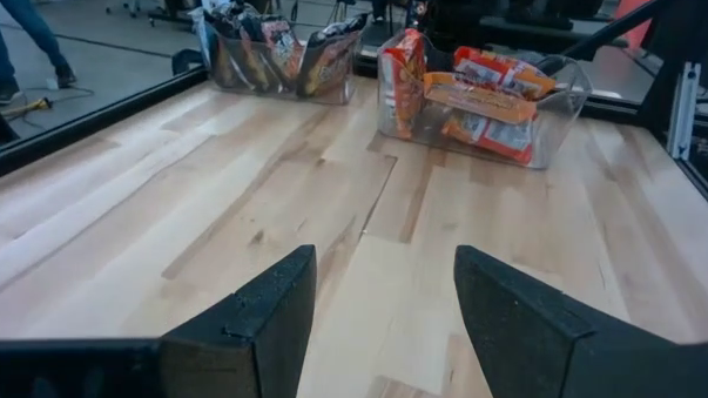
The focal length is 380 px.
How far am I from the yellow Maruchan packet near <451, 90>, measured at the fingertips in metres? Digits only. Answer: 0.396
